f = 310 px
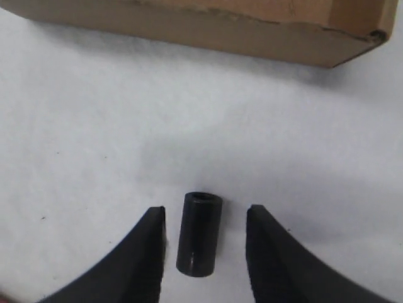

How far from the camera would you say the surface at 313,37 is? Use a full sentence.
Seen from the camera, the surface at 313,37 lies at a depth of 0.102 m.
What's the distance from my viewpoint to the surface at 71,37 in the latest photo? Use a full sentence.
The depth of the surface at 71,37 in the latest photo is 0.154 m.
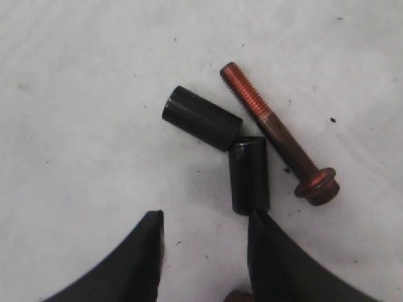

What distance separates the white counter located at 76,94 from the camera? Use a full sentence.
Measured from the camera, the white counter located at 76,94 is 0.159 m away.
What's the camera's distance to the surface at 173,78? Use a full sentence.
The surface at 173,78 appears at a camera distance of 0.151 m.
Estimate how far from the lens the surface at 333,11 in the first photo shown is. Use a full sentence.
Relative to the camera, the surface at 333,11 in the first photo shown sits at a depth of 0.138 m.
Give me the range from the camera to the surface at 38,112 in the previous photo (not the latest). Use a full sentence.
The z-distance from the camera to the surface at 38,112 in the previous photo (not the latest) is 0.157 m.
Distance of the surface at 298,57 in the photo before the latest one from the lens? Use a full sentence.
By my estimate, the surface at 298,57 in the photo before the latest one is 0.133 m from the camera.
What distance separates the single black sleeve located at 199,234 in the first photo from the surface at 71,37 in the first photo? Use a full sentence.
The straight-line distance between the single black sleeve located at 199,234 in the first photo and the surface at 71,37 in the first photo is 0.114 m.
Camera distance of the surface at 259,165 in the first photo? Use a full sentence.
The depth at the surface at 259,165 in the first photo is 0.152 m.
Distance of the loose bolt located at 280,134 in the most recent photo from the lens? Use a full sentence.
Seen from the camera, the loose bolt located at 280,134 in the most recent photo lies at a depth of 0.139 m.
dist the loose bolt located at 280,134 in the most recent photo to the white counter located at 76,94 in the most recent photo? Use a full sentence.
A string stretched from the loose bolt located at 280,134 in the most recent photo to the white counter located at 76,94 in the most recent photo would measure 0.104 m.
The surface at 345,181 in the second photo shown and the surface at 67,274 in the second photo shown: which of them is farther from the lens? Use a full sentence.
Of the surface at 345,181 in the second photo shown and the surface at 67,274 in the second photo shown, the more remote from the camera is the surface at 67,274 in the second photo shown.
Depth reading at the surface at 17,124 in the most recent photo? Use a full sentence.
In camera coordinates, the surface at 17,124 in the most recent photo has a depth of 0.167 m.
